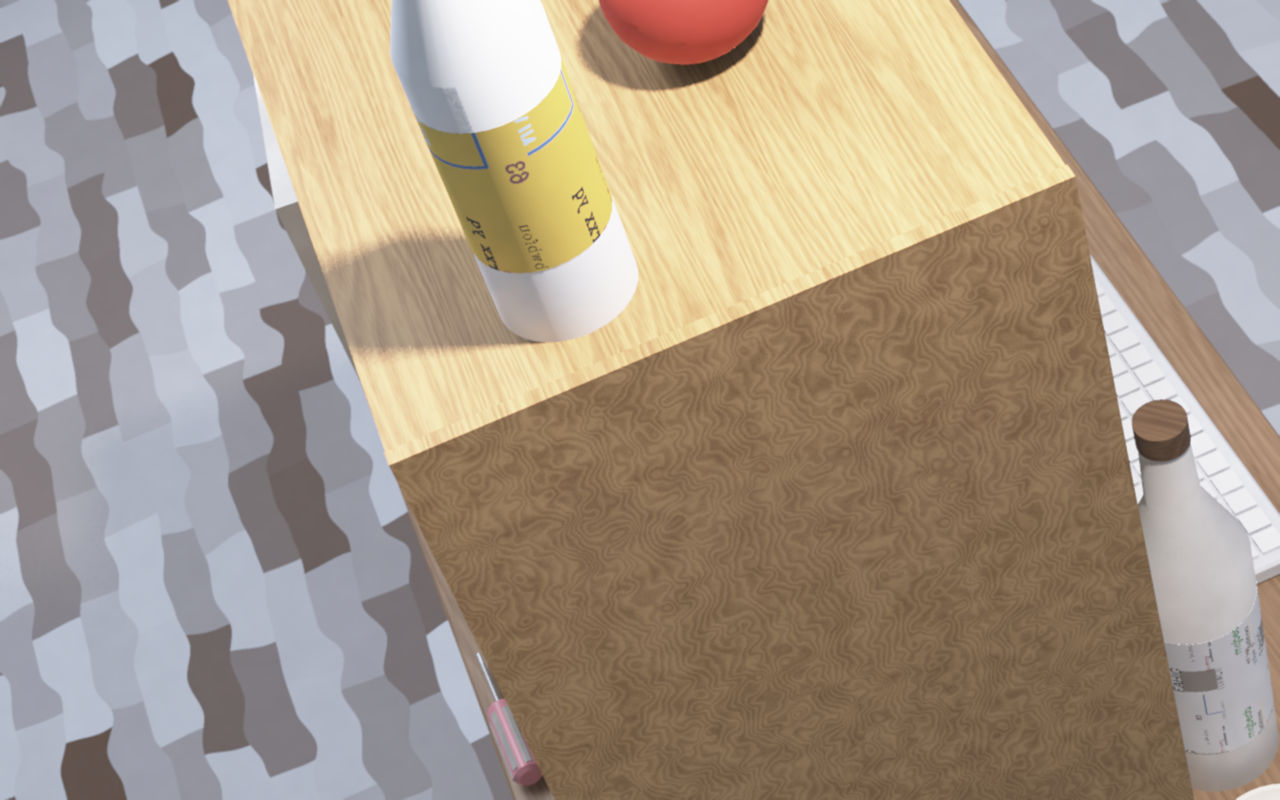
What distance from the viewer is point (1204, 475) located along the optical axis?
1.766 meters

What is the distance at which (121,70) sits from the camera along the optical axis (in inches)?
158.80

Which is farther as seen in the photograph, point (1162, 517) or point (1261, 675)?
point (1261, 675)

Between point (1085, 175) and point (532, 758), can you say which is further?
point (1085, 175)

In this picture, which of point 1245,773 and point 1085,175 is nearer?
point 1245,773

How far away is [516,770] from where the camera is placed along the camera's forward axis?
5.714 feet

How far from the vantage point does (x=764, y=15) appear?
1.176 metres

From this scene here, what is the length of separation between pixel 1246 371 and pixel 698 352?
6.938ft

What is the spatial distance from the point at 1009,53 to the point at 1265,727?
2055mm

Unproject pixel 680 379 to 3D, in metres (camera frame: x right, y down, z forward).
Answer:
(0.016, -0.008, 1.065)

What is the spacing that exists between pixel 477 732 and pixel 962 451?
1913mm

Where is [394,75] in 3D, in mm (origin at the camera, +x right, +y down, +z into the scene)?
(-112, -148, 1216)

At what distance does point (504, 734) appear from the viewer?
1.762 m

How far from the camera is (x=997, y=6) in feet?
11.840

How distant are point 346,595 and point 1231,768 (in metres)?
1.739

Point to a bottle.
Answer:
[1204,608]

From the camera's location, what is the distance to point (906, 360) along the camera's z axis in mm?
1097

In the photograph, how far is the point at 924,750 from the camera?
4.182 ft
